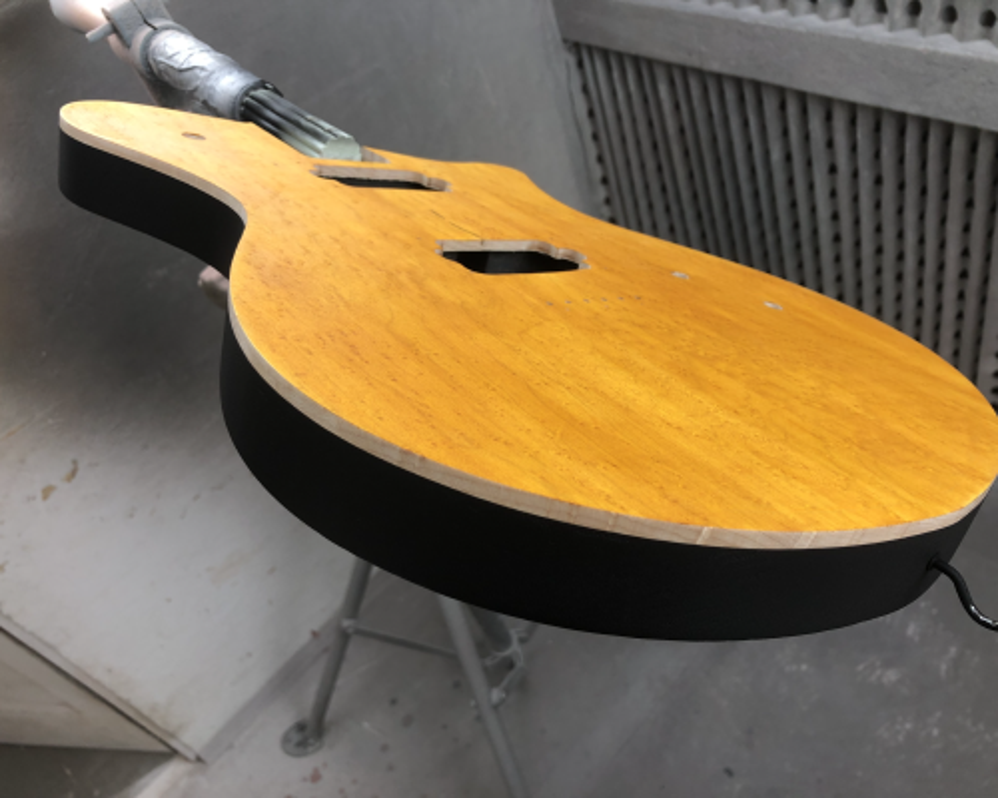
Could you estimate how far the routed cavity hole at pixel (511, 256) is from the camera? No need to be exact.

about 61 centimetres

